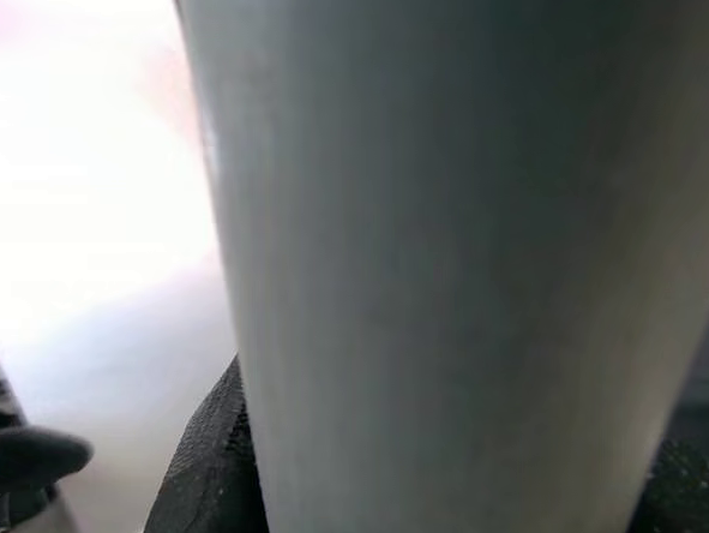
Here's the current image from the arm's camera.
pixel (702, 484) to pixel (226, 155) dist (inches)	2.8
pixel (522, 9) distance to camera (inches)	1.8
depth reading for pixel (702, 484) (inches)	2.5
depth reading for pixel (542, 376) (inches)	2.2
Euclidean distance pixel (522, 9) to pixel (542, 376) (inches)	1.5
estimated 3D distance, pixel (331, 220) to pixel (270, 330) (inches)	0.7
